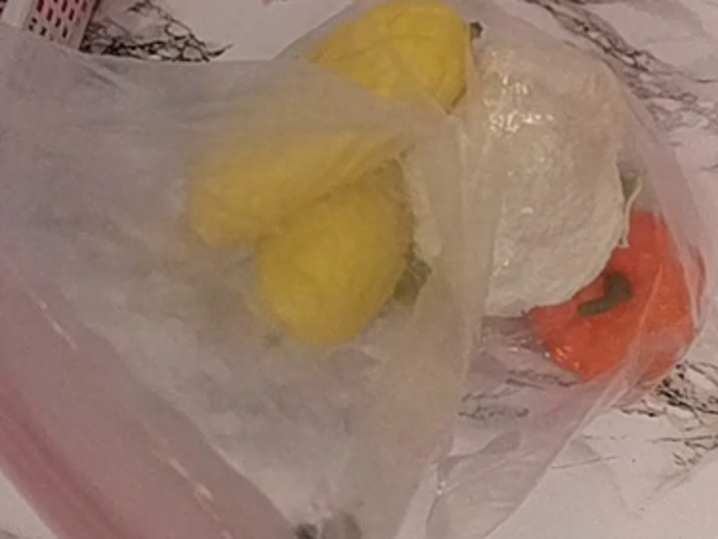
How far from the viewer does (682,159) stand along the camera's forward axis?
0.301 meters

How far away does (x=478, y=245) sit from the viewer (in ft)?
0.549

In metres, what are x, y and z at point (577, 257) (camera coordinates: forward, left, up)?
(0.167, -0.057, 0.003)

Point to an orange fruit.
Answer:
(621, 310)

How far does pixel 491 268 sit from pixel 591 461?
0.180 meters

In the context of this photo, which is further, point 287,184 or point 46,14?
point 46,14

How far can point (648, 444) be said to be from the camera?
0.297 meters

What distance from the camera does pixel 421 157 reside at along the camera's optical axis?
16.2 cm

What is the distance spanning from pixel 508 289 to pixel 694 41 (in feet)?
0.742

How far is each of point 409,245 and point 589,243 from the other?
0.047m

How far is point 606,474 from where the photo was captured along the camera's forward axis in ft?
0.982

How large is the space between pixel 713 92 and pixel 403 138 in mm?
229

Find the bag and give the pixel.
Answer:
(147,396)

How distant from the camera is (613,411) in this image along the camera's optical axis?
30.0 cm

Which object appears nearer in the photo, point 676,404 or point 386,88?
point 386,88

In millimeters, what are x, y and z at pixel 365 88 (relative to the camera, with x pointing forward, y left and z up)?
(159, -2, 44)

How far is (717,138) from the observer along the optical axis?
0.298 meters

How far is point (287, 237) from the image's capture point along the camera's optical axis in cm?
17.1
